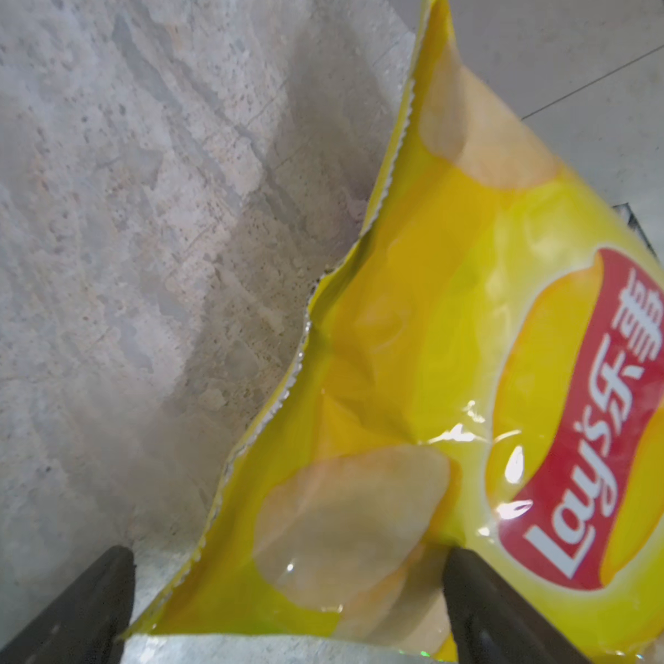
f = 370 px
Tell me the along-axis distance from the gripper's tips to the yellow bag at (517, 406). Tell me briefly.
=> 8 millimeters forward.
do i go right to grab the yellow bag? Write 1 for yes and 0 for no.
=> 1
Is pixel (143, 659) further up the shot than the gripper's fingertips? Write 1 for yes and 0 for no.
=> 0.
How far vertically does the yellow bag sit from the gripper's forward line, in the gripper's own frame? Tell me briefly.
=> It's 40 millimeters up.
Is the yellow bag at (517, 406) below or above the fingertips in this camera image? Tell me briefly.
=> In the camera image, the yellow bag at (517, 406) is above the fingertips.
